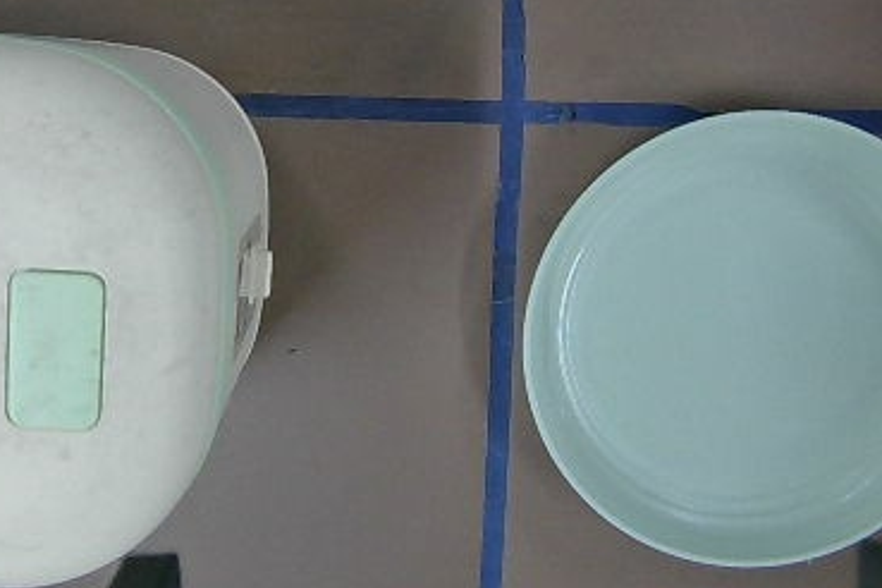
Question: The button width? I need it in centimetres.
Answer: 2.6 cm

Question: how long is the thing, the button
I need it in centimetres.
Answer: 4.5 cm

